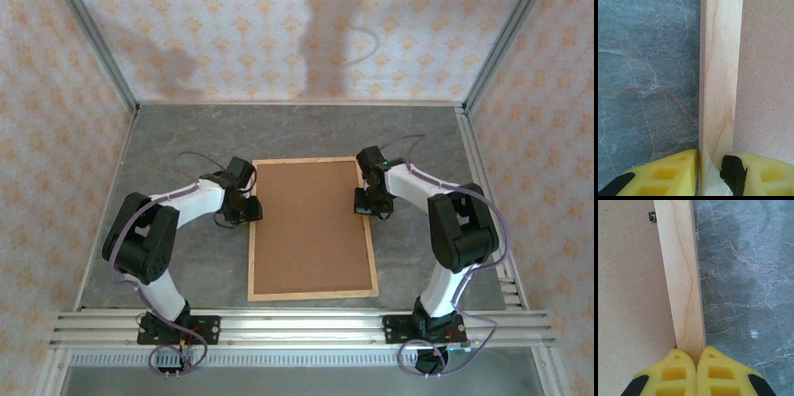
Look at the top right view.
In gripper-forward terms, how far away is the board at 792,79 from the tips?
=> The board at 792,79: 1 inch.
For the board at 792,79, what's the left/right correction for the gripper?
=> 2 inches right, approximately.
